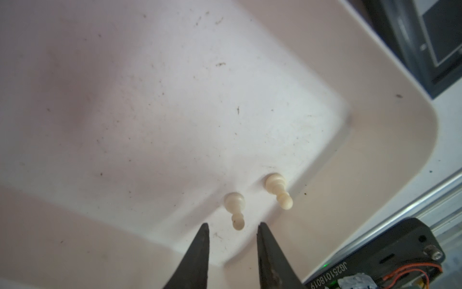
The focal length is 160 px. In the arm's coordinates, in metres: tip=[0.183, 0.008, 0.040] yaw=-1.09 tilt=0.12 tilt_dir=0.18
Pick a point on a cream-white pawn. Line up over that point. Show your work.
Cream-white pawn: pixel (275, 183)
Where the gripper would land: (229, 201)
Error right in the picture ≈ 0.033 m
Error up in the picture ≈ 0.013 m
Picture right, in the arm's axes = (cos(yaw), sin(yaw)) = (cos(-1.09), sin(-1.09)) = (0.462, -0.887)
Picture up, in the arm's axes = (-sin(yaw), cos(yaw)) = (0.887, 0.462)
Move = error right × picture right + error up × picture up = 0.033 × (0.462, -0.887) + 0.013 × (0.887, 0.462) = (0.027, -0.023) m
Target = tip + move = (0.183, 0.008) + (0.027, -0.023) = (0.210, -0.015) m
Distance to move = √(0.027² + (-0.023)²) = 0.035 m
Lined up already (within 0.02 m)? 0.035 ≥ 0.02, so no
